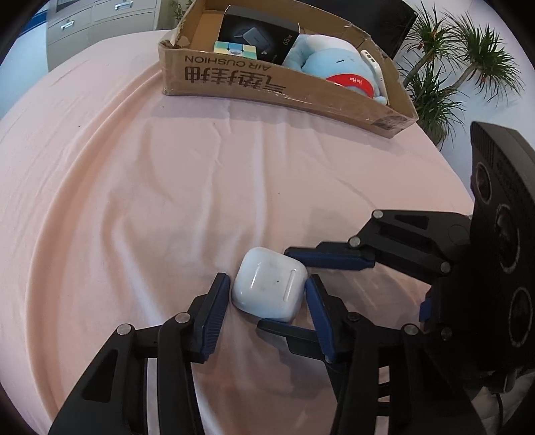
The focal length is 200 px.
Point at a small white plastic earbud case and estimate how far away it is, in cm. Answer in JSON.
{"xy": [268, 289], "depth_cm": 11.9}
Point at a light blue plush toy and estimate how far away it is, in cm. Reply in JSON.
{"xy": [324, 56], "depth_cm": 21.3}
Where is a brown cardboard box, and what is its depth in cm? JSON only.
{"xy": [192, 70], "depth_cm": 17.1}
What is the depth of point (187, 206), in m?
0.142
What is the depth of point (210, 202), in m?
0.150
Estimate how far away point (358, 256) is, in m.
0.101
